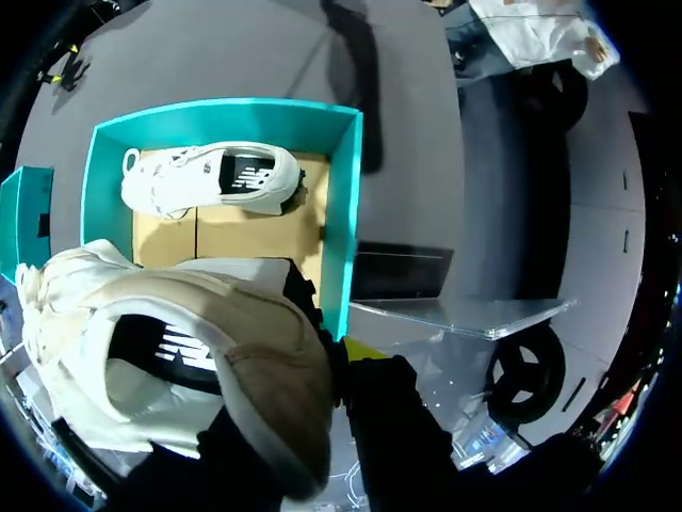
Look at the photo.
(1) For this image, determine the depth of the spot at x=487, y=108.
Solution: 4.2 ft.
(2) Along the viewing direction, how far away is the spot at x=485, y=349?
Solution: 5.2 ft.
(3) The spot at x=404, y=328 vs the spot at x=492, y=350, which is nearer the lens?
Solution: The spot at x=404, y=328.
